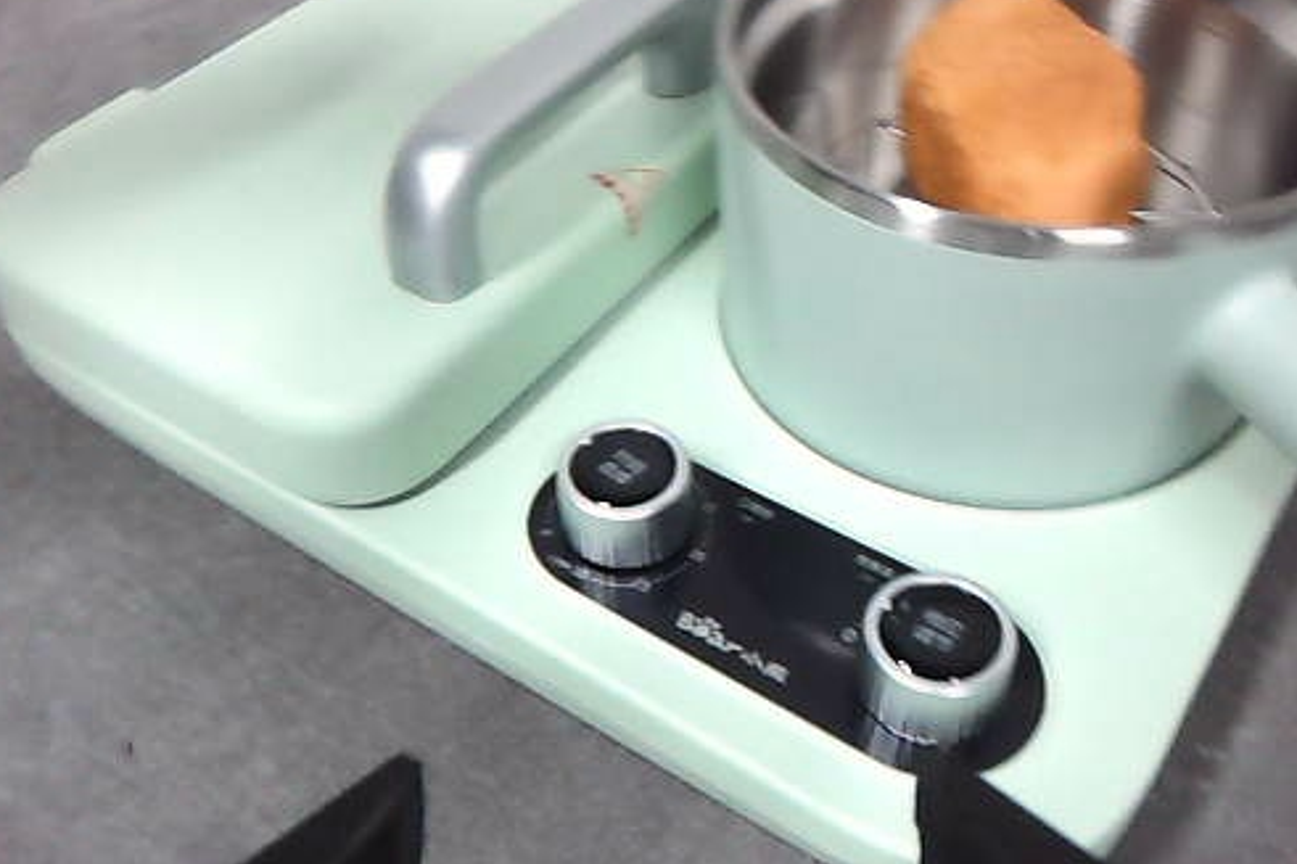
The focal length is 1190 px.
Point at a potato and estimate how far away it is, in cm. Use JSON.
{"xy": [1026, 99], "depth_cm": 27.7}
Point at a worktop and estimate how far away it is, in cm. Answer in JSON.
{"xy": [38, 722], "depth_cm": 33.1}
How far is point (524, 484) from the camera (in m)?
0.312
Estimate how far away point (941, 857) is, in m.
0.108
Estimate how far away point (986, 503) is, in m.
0.300
